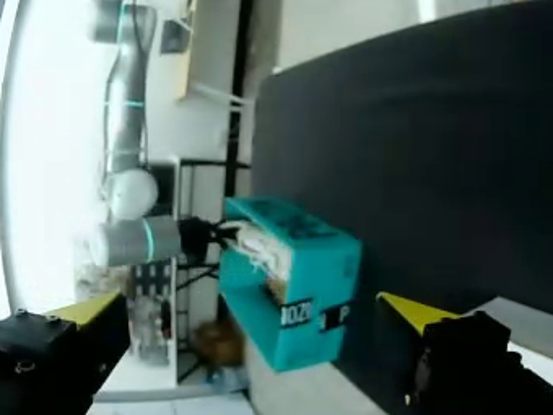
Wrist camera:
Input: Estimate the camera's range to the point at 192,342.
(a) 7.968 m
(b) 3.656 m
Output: b
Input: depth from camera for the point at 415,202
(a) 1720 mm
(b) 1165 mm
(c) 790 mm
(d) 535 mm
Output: d
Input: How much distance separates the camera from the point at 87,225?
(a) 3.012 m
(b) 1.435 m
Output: a
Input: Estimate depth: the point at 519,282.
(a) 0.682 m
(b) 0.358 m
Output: b
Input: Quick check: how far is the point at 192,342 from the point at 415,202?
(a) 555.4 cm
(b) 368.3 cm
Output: b
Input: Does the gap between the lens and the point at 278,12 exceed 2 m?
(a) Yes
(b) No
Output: a
